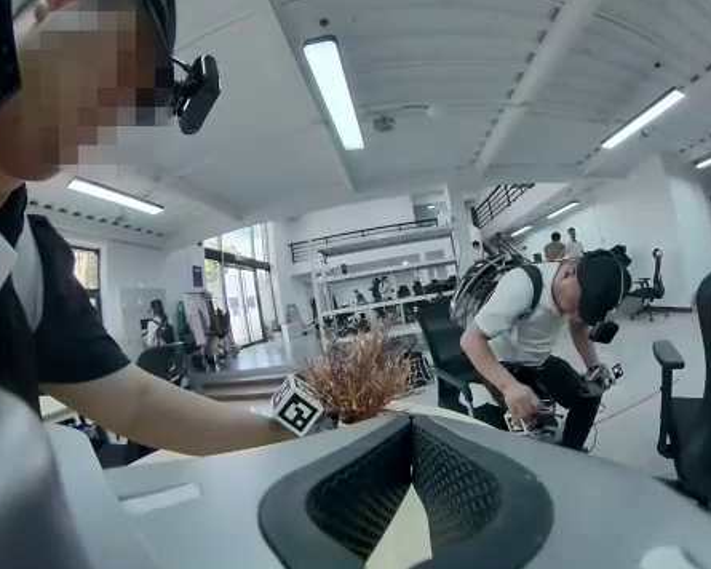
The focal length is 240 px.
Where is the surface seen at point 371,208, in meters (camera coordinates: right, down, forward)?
(0.312, -1.646, 5.150)

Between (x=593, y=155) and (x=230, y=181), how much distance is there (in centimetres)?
543.5

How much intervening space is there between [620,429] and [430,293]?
2361 mm

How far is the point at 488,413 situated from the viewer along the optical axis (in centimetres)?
84.9

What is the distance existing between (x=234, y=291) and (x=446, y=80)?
530.0 centimetres

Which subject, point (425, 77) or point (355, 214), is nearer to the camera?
point (425, 77)

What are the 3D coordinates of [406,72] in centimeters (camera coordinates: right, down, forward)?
(33.4, -178.7, 164.8)

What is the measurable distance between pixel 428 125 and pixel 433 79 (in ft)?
2.23

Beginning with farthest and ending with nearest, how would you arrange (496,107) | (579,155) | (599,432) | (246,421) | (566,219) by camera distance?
1. (566,219)
2. (579,155)
3. (496,107)
4. (599,432)
5. (246,421)

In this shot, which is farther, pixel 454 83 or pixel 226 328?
pixel 226 328

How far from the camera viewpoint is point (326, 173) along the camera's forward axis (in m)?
3.24

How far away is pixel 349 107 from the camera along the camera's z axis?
1635mm

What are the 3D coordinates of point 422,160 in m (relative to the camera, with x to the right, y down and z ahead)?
(0.880, -1.760, 3.114)

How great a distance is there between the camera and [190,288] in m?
4.58

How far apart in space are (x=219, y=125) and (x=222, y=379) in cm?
358.7

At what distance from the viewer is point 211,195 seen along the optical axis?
3.23 meters

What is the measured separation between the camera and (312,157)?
9.242ft

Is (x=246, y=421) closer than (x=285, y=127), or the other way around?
(x=246, y=421)

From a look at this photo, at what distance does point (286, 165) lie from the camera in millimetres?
2924

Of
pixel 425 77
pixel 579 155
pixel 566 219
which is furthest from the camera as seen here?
pixel 566 219

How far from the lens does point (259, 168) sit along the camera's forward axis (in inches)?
113.53

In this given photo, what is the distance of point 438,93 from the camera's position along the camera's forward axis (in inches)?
73.66

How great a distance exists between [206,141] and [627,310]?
6560 millimetres
